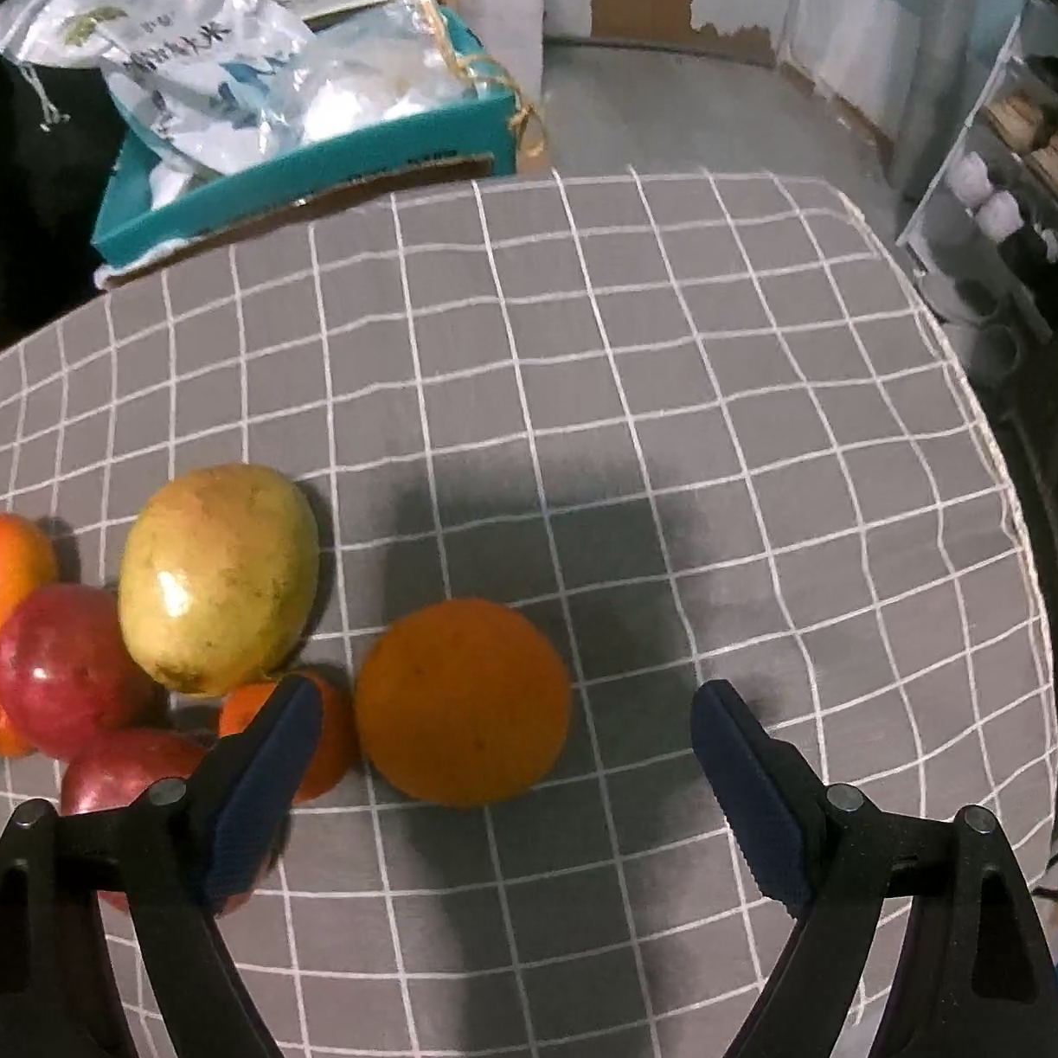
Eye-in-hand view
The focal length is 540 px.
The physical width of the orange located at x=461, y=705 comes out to 59 mm.
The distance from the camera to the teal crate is 308 mm.
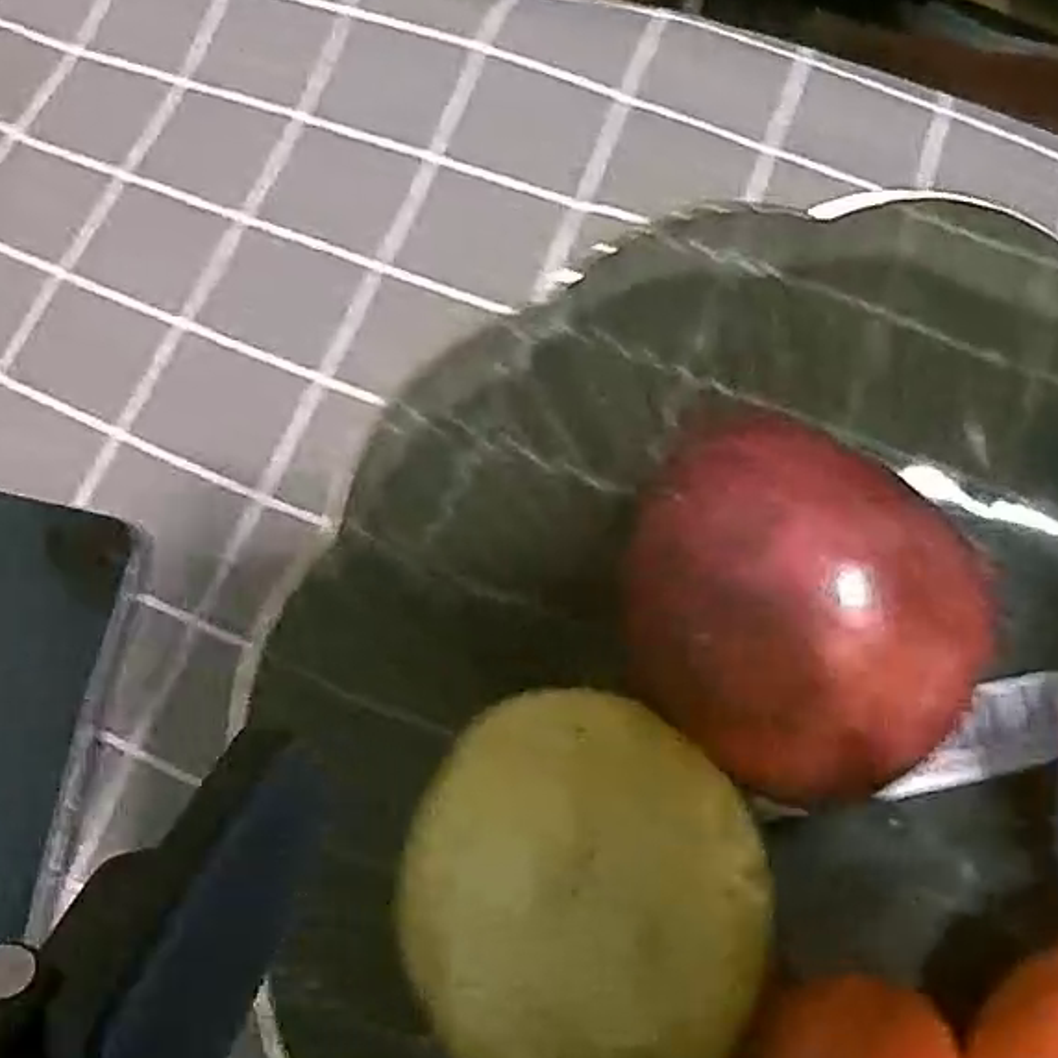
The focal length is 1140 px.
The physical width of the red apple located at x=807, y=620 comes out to 66 mm.
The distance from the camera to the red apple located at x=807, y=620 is 179 mm.
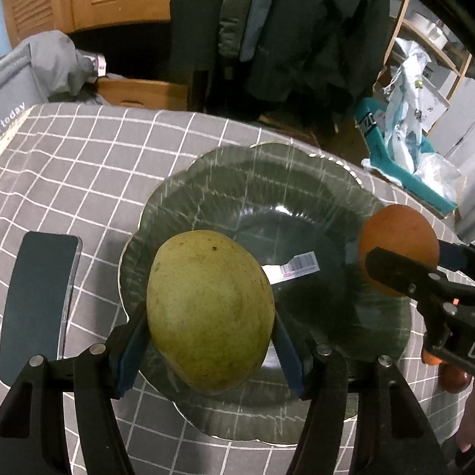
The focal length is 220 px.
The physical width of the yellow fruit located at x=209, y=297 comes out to 55 mm.
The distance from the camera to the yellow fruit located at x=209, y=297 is 79 mm.
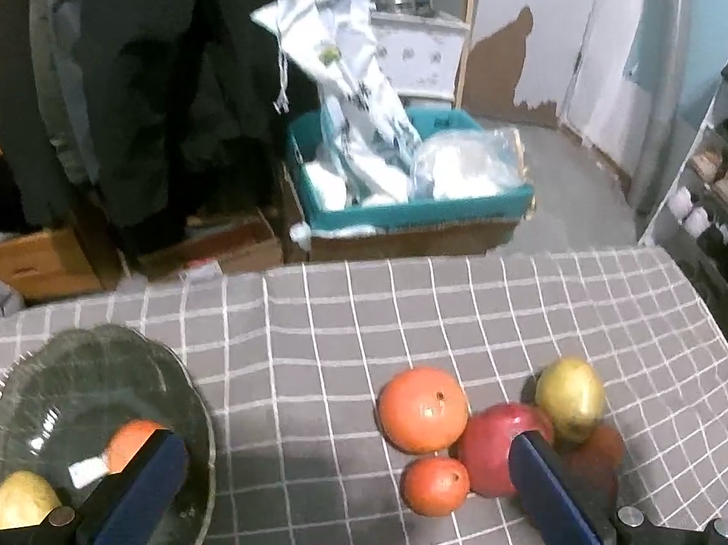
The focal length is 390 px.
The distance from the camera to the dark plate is 291 mm.
